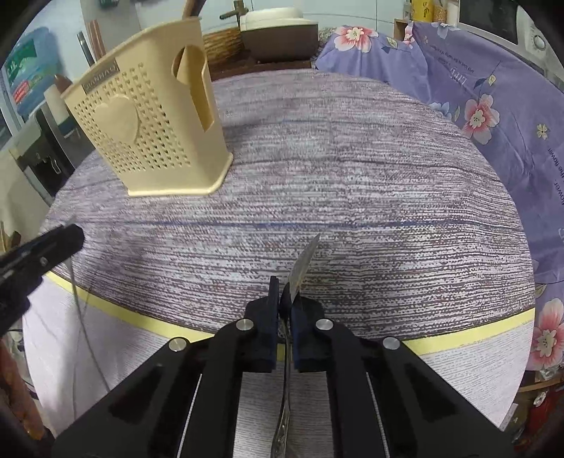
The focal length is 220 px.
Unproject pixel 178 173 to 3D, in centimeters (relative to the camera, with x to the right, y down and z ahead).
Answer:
(-9.5, -4.9, 17.8)

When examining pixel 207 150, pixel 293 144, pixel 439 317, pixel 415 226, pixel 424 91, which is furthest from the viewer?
pixel 424 91

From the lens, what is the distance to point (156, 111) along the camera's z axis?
11.9 cm

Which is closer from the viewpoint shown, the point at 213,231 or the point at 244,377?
the point at 244,377

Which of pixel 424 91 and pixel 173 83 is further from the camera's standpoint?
pixel 424 91

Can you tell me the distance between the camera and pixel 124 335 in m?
0.121

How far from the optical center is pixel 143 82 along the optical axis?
0.320 ft

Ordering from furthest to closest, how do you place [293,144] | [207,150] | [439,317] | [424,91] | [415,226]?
[424,91]
[293,144]
[207,150]
[415,226]
[439,317]

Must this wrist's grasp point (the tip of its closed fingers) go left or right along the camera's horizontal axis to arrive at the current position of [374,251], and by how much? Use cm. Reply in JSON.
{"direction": "right", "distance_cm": 6.3}

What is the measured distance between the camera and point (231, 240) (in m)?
0.161

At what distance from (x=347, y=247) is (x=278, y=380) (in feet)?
0.323

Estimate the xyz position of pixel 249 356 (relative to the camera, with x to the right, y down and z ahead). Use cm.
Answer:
(-1.2, 4.6, 6.7)

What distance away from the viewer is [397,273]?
129mm

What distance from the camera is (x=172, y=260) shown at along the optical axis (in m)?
0.157

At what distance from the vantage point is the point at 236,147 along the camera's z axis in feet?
0.763

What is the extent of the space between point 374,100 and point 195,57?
0.270 meters

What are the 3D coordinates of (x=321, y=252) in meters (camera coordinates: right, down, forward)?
(0.027, 0.017, 0.148)

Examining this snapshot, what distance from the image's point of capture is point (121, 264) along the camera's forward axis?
0.160 metres

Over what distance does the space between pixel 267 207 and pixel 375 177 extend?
10.2cm

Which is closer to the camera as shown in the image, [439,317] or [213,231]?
[439,317]

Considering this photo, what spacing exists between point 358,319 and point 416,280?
0.159 feet

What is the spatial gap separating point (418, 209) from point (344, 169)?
7.7 centimetres

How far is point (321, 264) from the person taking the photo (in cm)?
14.2

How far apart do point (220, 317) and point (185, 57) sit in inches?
7.20

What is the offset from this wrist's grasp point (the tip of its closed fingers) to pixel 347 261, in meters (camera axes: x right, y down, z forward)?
(0.042, -0.014, 0.012)

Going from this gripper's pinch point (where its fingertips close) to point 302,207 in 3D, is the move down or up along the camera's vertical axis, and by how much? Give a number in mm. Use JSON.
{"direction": "up", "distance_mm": 52}

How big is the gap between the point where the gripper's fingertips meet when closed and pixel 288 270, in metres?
0.016
